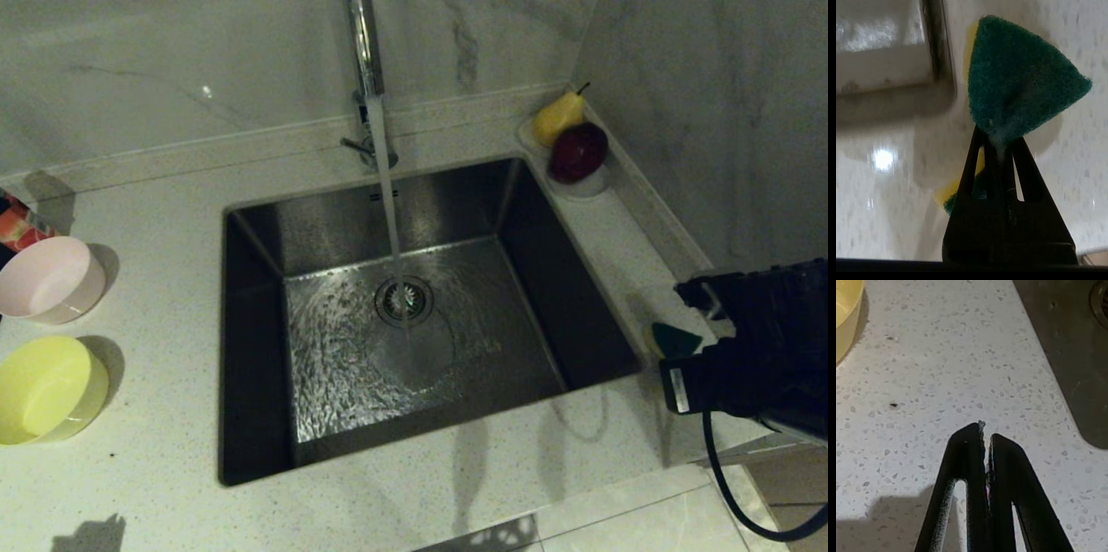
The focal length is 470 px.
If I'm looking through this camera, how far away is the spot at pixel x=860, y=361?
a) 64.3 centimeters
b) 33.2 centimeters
b) 33.2 centimeters
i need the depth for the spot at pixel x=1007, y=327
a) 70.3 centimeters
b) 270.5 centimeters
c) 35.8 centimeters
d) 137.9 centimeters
c) 35.8 centimeters
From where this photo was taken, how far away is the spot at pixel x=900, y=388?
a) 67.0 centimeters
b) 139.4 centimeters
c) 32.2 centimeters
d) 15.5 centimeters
c) 32.2 centimeters
